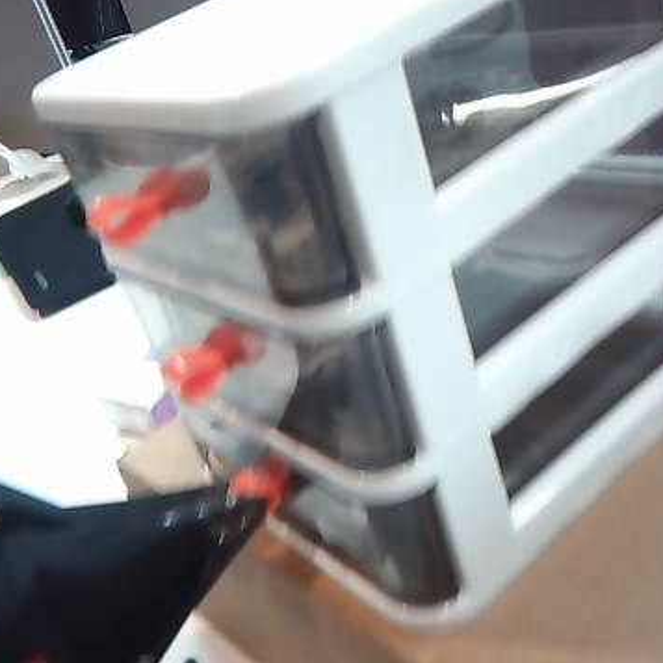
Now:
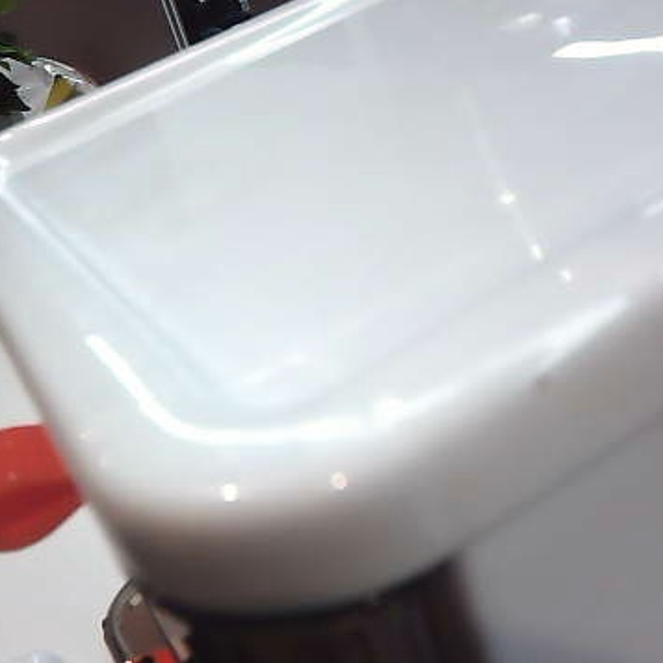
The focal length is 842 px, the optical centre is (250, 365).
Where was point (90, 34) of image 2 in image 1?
out of view
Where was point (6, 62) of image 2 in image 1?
out of view
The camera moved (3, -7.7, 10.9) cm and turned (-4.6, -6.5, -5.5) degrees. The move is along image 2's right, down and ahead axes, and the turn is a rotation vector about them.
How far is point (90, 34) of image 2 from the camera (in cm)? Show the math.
In image 1: out of view, so can't triangulate
Estimated depth ≈ 128.6 cm
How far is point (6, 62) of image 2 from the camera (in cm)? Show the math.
In image 1: out of view, so can't triangulate
Estimated depth ≈ 82.8 cm
